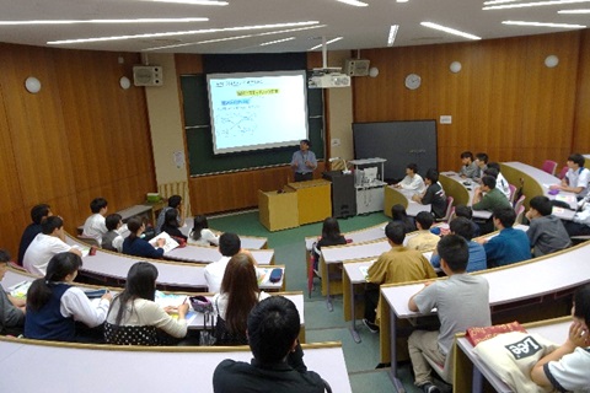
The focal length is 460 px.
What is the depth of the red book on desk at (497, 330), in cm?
254.1
